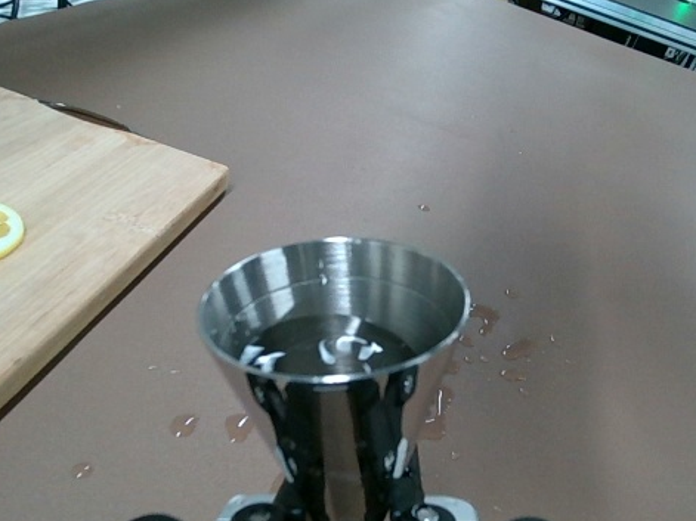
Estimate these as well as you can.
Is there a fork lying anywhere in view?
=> No, there is no fork in view.
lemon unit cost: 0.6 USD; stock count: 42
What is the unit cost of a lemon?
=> 0.6 USD
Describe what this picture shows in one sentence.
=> A shiny metal cup with clear liquid in it is held by a gripper above a brown surface with scattered droplets, with part of a wooden board and a yellow slice at the left.
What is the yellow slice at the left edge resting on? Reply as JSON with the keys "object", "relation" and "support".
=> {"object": "yellow slice", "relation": "on", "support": "wooden board"}
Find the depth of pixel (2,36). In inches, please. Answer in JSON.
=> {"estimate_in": 21.3}
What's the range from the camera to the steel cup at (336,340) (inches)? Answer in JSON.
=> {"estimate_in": 4.7}
